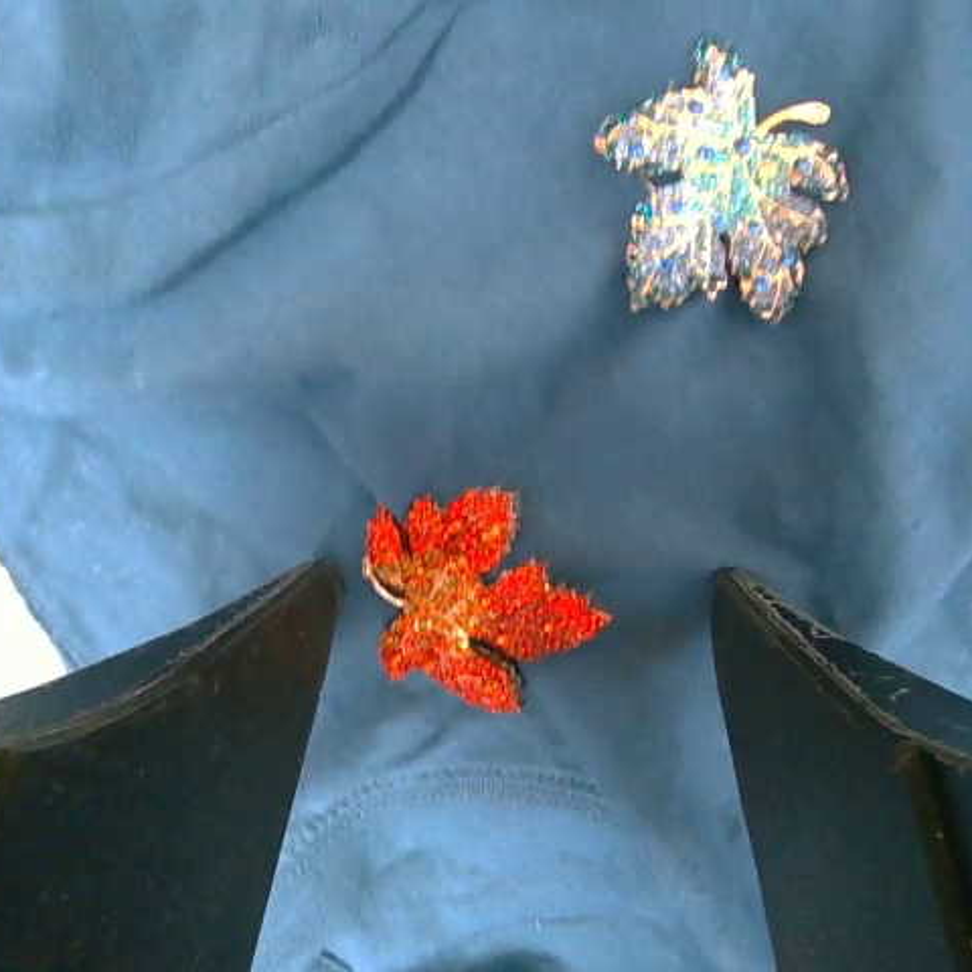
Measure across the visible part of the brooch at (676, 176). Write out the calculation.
True size ≈ 4.0 cm
Edges: (596, 136), (815, 246)
Size in pixels = sqrt((815 - 596)^2 + (246 - 136)^2) = 245 px
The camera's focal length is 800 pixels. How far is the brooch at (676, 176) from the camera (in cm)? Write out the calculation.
Distance = focal length * true size / size in pixels = 800 * 4.0 / 245 = 13.1 cm
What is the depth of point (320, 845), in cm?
16.6
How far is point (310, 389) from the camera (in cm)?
13.6
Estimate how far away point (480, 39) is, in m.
0.12
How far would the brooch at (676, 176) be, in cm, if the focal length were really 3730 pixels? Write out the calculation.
Distance = focal length * true size / size in pixels = 3730 * 4.0 / 245 = 60.9 cm
